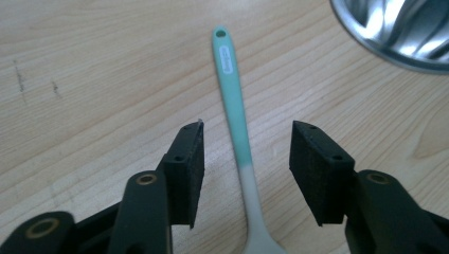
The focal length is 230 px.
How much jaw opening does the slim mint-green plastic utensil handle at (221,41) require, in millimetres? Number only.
13
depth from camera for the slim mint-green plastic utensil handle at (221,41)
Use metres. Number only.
0.170
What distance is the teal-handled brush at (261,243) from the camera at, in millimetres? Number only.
126
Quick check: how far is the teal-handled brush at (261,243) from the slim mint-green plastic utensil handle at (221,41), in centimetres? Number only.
13.6
